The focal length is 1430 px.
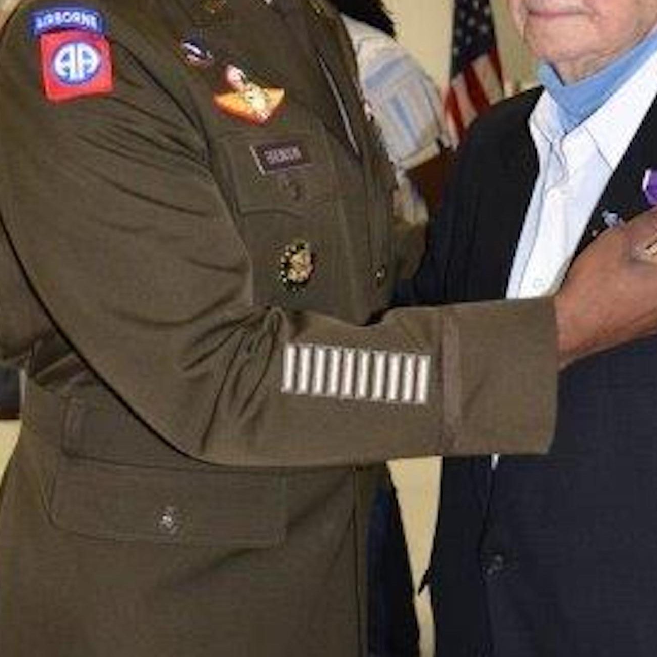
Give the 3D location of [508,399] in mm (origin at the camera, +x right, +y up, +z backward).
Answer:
(155, -61, -1236)

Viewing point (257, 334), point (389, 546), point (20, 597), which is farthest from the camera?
point (389, 546)

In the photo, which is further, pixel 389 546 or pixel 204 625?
pixel 389 546

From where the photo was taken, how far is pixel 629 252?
118 centimetres

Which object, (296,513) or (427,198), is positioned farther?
(427,198)

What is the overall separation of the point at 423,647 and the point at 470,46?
297 centimetres

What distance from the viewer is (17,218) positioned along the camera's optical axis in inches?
51.2

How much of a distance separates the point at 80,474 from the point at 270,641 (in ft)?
0.84

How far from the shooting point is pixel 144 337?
1.26 m

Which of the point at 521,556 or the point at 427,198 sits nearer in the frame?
the point at 521,556

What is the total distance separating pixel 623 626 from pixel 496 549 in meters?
0.14

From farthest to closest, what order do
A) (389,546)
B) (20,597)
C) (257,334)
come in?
(389,546)
(20,597)
(257,334)

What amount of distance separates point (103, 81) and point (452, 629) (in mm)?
666

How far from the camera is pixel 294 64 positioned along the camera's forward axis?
148 centimetres

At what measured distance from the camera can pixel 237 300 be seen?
1.27m

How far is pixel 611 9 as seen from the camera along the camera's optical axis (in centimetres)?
131

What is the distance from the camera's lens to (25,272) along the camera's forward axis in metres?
1.34

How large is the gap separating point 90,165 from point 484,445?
42cm

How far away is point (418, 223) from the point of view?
185 centimetres

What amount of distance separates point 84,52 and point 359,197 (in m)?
0.35

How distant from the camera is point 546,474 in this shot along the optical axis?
1.34 metres

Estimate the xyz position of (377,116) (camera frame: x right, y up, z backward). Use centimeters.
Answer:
(10, 45, -300)

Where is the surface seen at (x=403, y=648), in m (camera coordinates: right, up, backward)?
(0.18, -0.74, -3.40)
